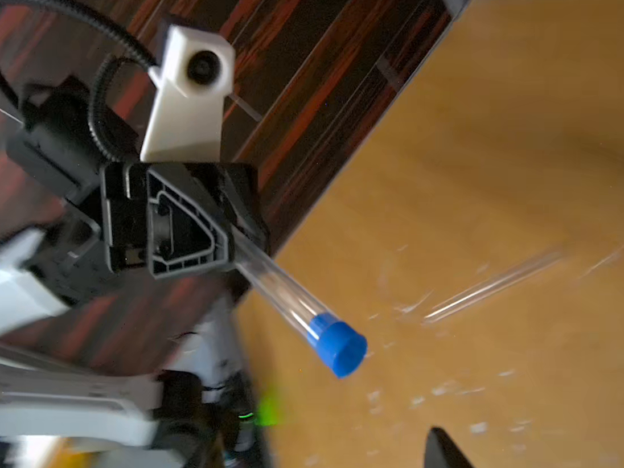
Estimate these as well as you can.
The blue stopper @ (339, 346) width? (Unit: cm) Something like 1.5 centimeters.
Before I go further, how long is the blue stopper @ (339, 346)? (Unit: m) About 0.023 meters, I think.
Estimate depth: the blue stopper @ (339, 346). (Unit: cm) About 13.9 centimeters from the camera.
